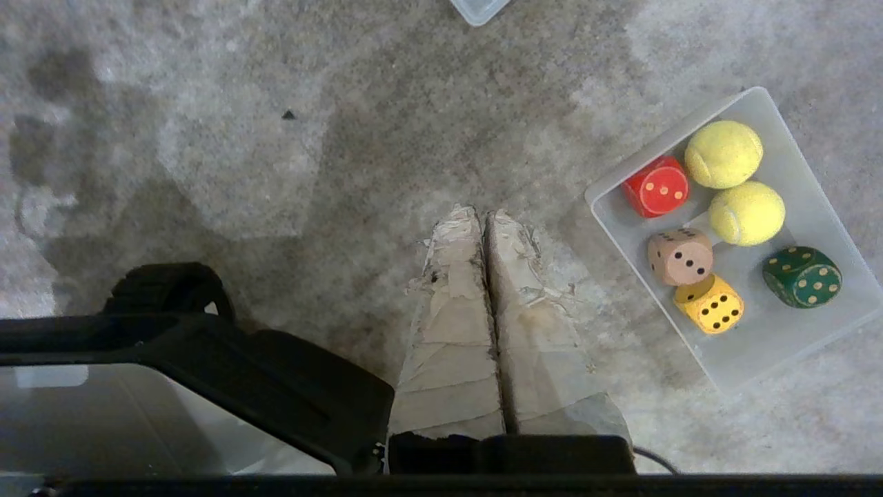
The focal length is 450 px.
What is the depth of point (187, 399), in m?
0.300
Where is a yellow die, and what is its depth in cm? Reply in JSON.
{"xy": [710, 304], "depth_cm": 45.4}
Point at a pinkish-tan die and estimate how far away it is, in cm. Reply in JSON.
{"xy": [681, 257], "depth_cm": 44.2}
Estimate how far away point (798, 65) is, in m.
0.427
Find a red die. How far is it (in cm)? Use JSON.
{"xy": [657, 188], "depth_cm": 42.5}
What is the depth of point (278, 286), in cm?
53.5
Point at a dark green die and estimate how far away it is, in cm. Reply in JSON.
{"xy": [802, 277], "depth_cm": 44.2}
